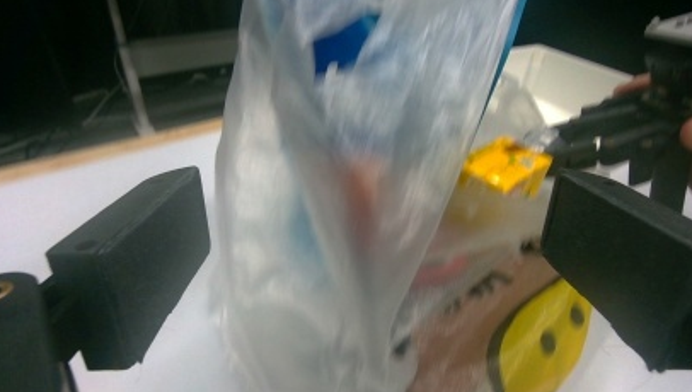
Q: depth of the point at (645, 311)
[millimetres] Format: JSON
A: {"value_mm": 67}
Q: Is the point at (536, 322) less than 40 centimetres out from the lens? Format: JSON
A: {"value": true}
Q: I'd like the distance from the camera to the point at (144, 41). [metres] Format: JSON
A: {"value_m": 1.488}
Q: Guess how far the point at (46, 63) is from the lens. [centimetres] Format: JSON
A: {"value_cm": 127.7}
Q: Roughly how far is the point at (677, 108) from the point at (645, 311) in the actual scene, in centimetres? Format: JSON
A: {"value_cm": 28.9}
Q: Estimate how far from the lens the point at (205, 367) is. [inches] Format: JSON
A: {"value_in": 9.1}
